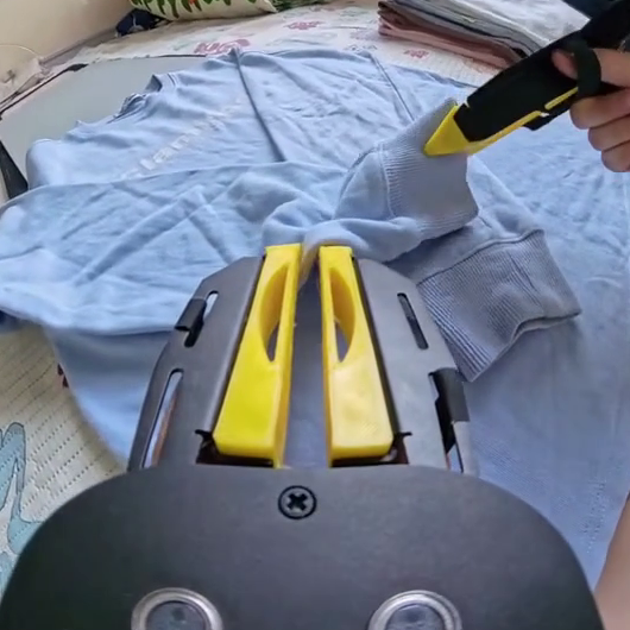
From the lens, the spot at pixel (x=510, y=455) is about 19.6 centimeters away.
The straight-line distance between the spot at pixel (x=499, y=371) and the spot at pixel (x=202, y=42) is 131.5 centimeters.
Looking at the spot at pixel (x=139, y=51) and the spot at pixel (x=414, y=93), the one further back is the spot at pixel (x=139, y=51).
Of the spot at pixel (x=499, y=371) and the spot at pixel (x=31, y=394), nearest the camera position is the spot at pixel (x=499, y=371).
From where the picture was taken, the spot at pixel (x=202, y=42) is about 88.1 centimeters away.
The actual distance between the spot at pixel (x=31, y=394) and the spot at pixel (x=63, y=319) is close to 9.0 centimeters.
